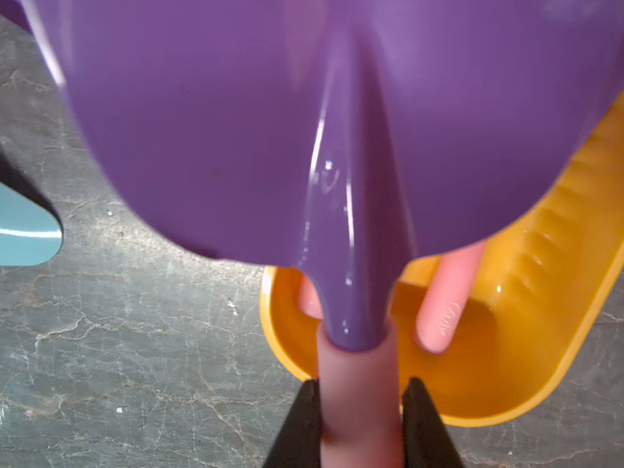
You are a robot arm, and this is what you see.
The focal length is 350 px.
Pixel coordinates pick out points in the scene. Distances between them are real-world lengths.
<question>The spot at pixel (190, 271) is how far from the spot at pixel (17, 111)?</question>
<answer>13.4 centimetres</answer>
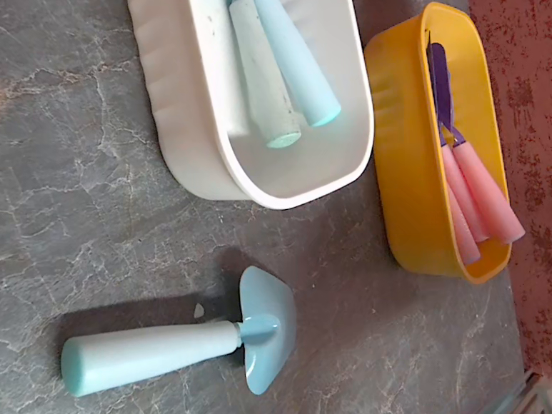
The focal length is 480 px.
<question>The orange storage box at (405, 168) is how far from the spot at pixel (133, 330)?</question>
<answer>30.9 centimetres</answer>
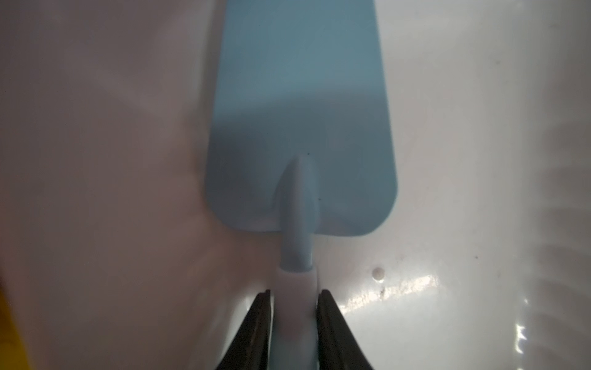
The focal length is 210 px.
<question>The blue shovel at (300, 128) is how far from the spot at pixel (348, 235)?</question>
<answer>5.1 centimetres</answer>
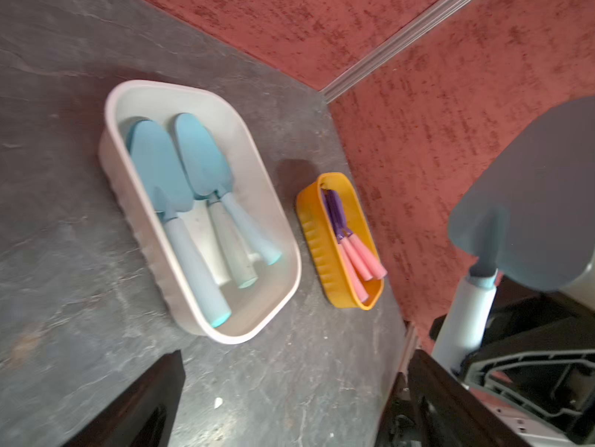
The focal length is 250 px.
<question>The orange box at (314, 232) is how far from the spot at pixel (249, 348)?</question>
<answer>20.8 centimetres</answer>
